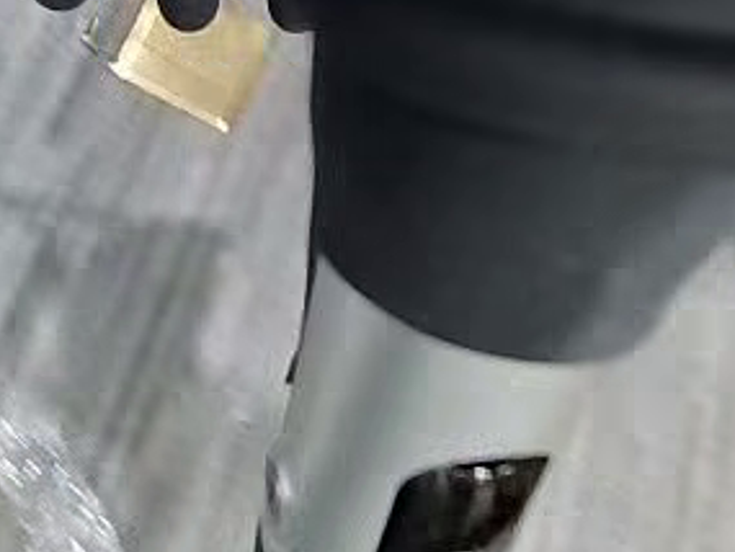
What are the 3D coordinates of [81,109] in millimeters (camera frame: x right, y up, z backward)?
(-246, 143, -639)

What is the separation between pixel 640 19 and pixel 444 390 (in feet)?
0.18

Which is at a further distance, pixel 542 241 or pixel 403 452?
pixel 403 452

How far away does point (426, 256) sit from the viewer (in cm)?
8.9

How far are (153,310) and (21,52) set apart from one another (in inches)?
9.81

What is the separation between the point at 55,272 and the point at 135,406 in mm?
128

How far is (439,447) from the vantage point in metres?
0.12

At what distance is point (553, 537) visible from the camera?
755mm

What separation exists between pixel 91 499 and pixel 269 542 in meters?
0.50

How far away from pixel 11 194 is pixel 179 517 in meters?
0.30

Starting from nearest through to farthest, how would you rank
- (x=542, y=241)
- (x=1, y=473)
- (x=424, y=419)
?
(x=542, y=241)
(x=424, y=419)
(x=1, y=473)

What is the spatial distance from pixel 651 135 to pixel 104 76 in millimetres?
656

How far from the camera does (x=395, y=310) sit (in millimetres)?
99

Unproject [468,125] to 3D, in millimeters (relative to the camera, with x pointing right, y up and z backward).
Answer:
(9, 14, -74)

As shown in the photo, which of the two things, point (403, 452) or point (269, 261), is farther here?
point (269, 261)

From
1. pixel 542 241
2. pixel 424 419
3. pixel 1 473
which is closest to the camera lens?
pixel 542 241

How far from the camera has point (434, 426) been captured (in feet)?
0.38

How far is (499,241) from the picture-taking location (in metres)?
0.08

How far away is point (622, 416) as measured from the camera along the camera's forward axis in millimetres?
811

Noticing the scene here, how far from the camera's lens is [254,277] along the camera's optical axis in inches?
26.40

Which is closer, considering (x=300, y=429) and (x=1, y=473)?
(x=300, y=429)

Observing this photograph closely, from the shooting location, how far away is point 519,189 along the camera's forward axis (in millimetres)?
78

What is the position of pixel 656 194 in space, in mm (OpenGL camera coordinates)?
(27, 8, -78)
